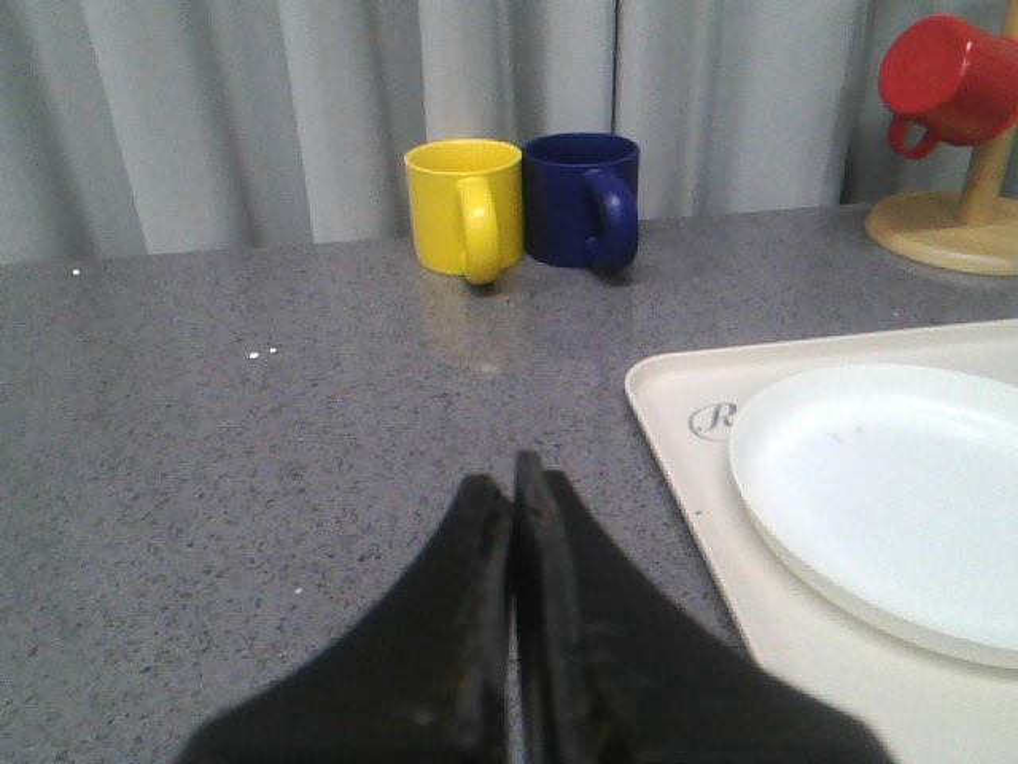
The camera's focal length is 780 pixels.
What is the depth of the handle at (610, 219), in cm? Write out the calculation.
True size ≈ 7.1 cm
Edge pixels: (609, 170), (613, 272)
Size in the image = √((613 - 609)² + (272 - 170)²) = 102 px
Depth = focal length × true size / size in the image = 780 × 7.1 / 102 = 54.3 cm
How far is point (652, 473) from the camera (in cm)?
38.1
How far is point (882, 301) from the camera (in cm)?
52.7
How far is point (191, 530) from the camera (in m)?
0.358
